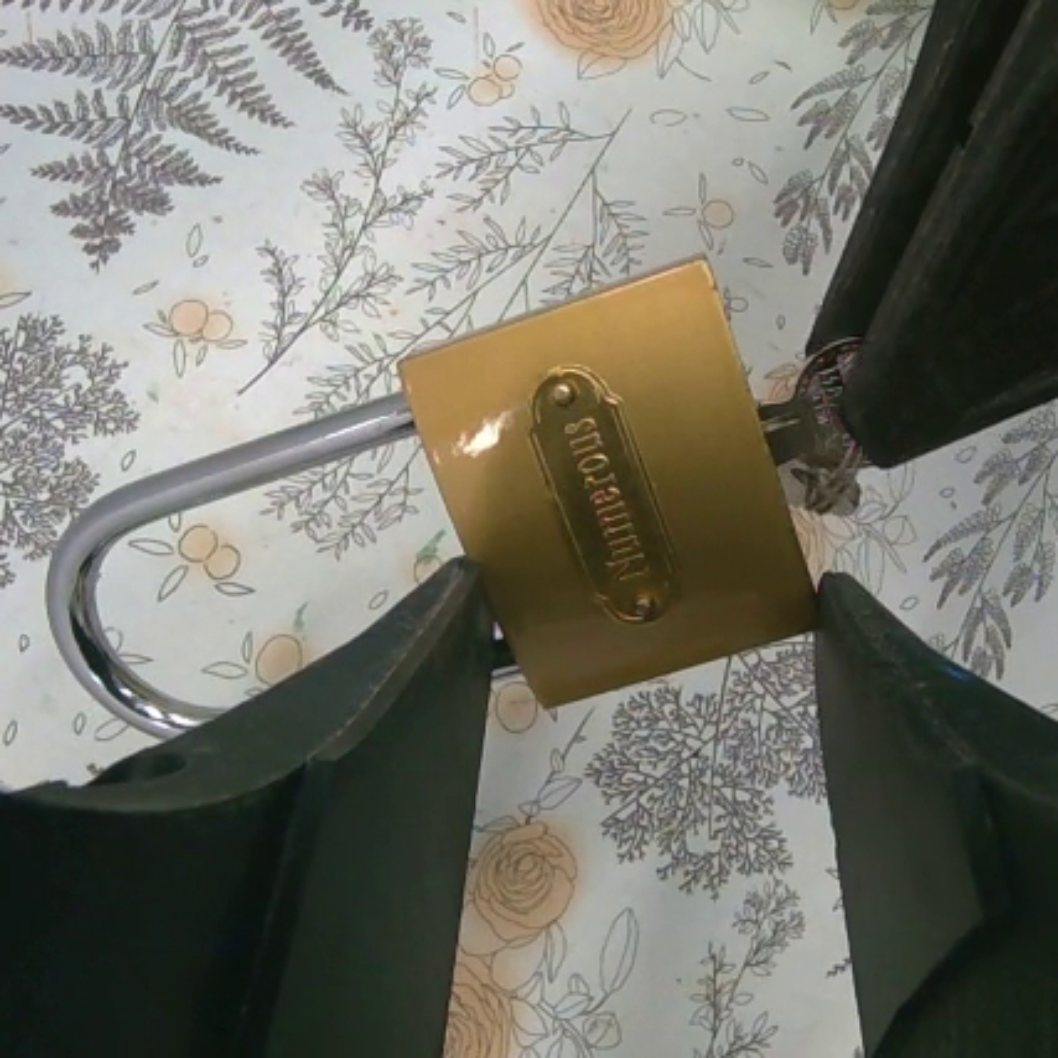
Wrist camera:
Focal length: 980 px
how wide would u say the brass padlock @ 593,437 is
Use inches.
1.7 in

